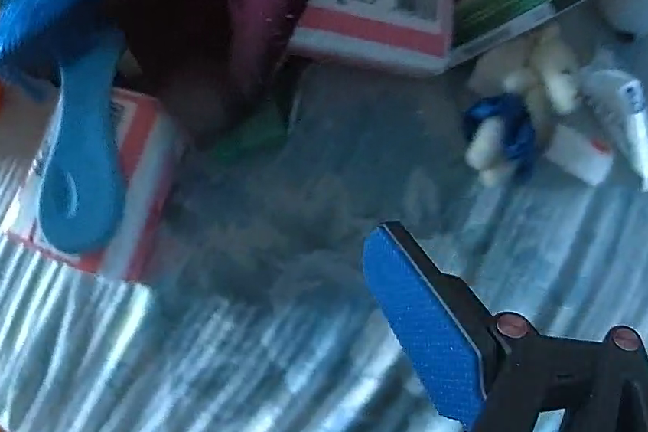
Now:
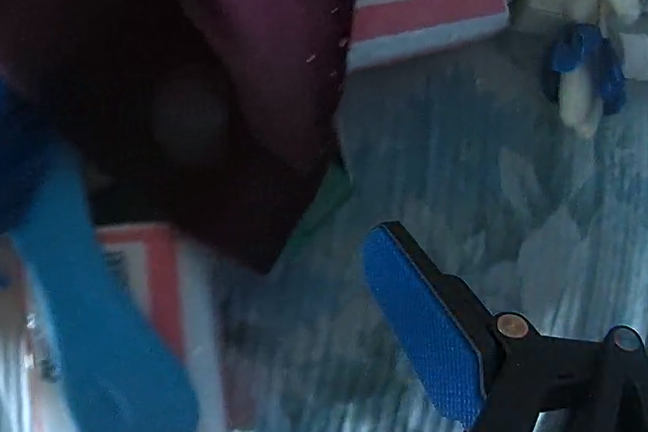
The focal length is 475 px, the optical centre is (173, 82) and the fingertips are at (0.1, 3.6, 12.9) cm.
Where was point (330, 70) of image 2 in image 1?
[279, 39]
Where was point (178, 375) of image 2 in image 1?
[117, 195]
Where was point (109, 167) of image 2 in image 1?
[139, 57]
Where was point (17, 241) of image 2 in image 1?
[63, 73]
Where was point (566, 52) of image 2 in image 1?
[487, 107]
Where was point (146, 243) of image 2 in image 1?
[138, 106]
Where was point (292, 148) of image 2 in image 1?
[246, 84]
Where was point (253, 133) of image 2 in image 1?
[228, 63]
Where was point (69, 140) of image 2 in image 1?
[121, 30]
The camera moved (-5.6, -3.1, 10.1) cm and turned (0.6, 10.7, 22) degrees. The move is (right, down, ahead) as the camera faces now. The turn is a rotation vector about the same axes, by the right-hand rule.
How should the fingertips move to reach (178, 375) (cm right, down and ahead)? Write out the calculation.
In image 1: (117, 195)
Lens distortion: too large to triangulate
Depth ≈ 16.0 cm
Right of the camera ≈ 0.2 cm
Down from the camera ≈ 11.4 cm
From the fingertips = (right, down, depth) - fingertips = (0.2, 11.4, 16.0) - (0.1, 3.6, 12.9) = (0.1, 7.8, 3.1) cm
Would the fingertips close on that exact spot? no
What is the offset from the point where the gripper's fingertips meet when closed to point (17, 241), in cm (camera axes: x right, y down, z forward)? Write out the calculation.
In image 1: (63, 73)
Lens distortion: too large to triangulate
Depth ≈ 18.3 cm
Right of the camera ≈ -6.5 cm
Down from the camera ≈ 6.6 cm
From the fingertips = (right, down, depth) - fingertips = (-6.5, 6.6, 18.3) - (0.1, 3.6, 12.9) = (-6.6, 3.0, 5.4) cm
Would the fingertips close on that exact spot? no
